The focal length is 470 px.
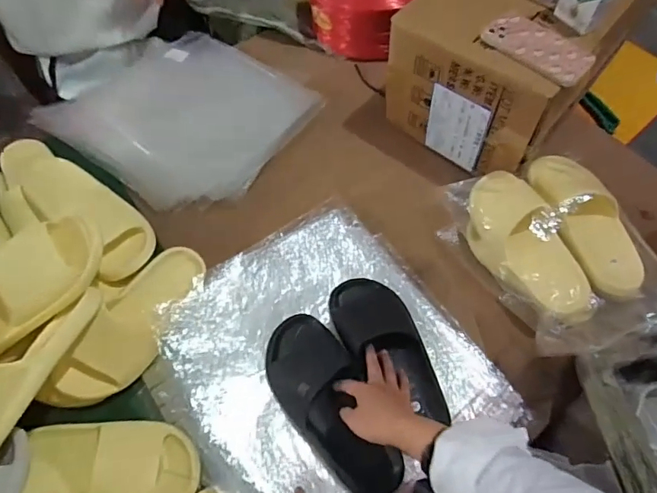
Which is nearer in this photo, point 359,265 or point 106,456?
point 106,456

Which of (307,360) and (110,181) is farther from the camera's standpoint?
(110,181)

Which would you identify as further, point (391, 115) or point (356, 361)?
point (391, 115)

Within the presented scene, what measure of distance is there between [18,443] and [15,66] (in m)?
0.907

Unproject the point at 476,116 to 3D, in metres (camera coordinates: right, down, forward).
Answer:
(0.239, -0.210, 0.730)

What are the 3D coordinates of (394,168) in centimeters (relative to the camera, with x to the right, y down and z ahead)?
(13.1, -15.1, 89.1)

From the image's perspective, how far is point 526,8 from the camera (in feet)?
2.252

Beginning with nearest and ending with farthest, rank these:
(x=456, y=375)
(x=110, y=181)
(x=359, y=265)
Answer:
(x=456, y=375), (x=359, y=265), (x=110, y=181)

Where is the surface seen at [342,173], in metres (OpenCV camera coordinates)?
(0.031, -0.140, 0.892)

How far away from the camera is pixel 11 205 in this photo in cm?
77.5

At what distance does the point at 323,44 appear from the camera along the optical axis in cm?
97.1

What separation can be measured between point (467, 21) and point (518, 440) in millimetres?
577

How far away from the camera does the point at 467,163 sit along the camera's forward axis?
0.812m

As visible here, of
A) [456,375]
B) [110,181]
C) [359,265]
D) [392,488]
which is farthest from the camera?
[110,181]

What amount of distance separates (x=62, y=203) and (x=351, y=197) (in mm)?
470

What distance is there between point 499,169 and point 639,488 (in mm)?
493

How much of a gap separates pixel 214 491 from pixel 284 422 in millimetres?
115

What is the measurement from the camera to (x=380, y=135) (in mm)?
888

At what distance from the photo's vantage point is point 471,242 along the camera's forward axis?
74.9 centimetres

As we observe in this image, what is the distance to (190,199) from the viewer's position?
0.827 metres

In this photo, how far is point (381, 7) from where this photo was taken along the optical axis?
0.907m

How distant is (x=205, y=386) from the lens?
2.150 ft

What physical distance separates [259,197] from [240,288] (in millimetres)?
178
